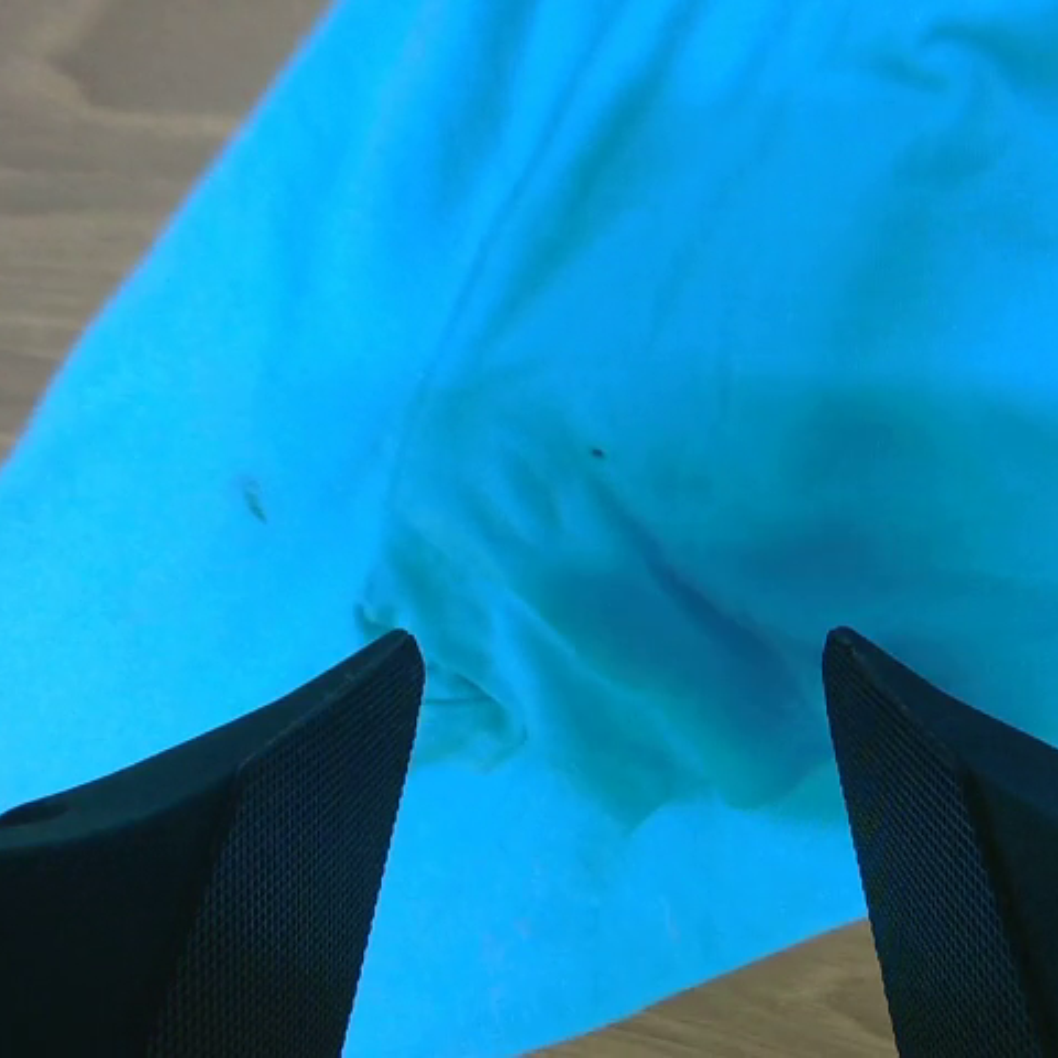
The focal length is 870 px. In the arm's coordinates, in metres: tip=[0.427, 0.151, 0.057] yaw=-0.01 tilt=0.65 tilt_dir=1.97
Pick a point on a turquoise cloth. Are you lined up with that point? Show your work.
Turquoise cloth: pixel (618, 347)
Where the gripper would land if lowered vertically: (673, 579)
Offset right in the image: about -0.010 m
Offset up in the image: about 0.048 m
Image right, in the arm's axes = (cos(yaw), sin(yaw)) = (cos(-0.01), sin(-0.01)) = (1.000, -0.010)
Image up, in the arm's axes = (-sin(yaw), cos(yaw)) = (0.010, 1.000)
Move = offset right * image right + offset up * image up = -0.010 * (1.000, -0.010) + 0.048 * (0.010, 1.000) = (-0.010, 0.048) m
Target = tip + move = (0.427, 0.151) + (-0.010, 0.048) = (0.417, 0.199) m
Length of the move = sqrt((-0.010)^2 + 0.048^2) = 0.049 m
Lined up (within 0.02 m)? 0.049 >= 0.02, so no
